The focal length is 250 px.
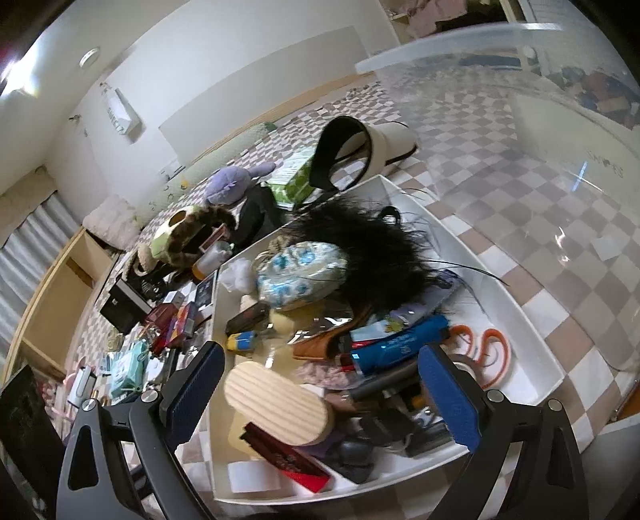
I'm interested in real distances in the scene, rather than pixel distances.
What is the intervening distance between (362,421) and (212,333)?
198mm

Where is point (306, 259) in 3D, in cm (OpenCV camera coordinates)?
(-1.7, -1.7, 25.7)

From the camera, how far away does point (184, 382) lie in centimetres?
7.3

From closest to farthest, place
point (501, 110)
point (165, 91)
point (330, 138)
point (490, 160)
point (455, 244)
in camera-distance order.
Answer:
point (501, 110), point (490, 160), point (455, 244), point (330, 138), point (165, 91)

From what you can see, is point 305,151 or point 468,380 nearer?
point 468,380

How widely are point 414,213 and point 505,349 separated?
0.574ft

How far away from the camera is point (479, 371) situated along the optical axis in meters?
0.129

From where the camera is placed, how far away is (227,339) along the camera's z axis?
277 mm

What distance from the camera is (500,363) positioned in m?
0.145

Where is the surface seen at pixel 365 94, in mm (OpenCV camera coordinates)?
(179, -763, 825)

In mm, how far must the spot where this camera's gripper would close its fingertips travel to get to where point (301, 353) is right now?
82

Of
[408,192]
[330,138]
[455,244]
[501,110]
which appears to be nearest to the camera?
[501,110]

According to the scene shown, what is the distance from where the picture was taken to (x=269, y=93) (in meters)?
0.979

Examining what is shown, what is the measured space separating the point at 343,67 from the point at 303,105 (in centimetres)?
31.9

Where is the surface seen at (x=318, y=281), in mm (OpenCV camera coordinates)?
(-3, 5, 200)

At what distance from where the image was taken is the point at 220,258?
1.383 feet

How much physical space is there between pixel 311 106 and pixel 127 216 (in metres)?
1.131

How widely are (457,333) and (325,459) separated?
0.143 m

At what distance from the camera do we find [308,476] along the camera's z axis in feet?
0.470

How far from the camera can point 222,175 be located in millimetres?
578

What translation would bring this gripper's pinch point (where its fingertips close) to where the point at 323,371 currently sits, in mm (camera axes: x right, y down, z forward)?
(-1, 39, 56)

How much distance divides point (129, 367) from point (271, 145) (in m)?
0.898

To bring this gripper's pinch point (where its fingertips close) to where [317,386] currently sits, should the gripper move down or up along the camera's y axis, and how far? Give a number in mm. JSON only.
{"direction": "down", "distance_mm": 50}

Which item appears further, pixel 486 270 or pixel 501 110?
pixel 486 270

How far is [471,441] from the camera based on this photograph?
0.056 meters

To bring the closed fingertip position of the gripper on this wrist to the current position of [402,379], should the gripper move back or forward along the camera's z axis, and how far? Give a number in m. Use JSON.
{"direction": "forward", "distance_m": 0.019}
